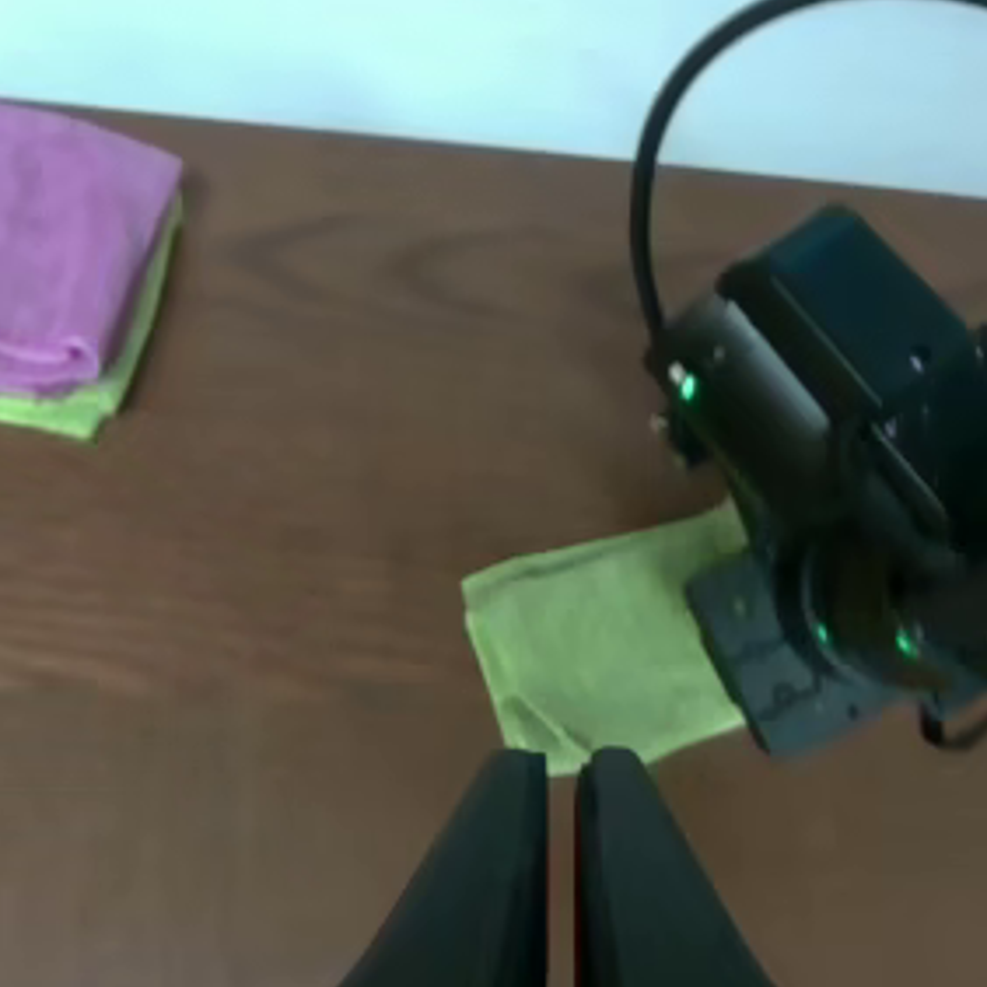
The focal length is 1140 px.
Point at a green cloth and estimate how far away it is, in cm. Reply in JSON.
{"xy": [582, 624], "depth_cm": 53.8}
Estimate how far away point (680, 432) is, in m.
0.319
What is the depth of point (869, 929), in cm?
50.0
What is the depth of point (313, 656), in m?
0.521
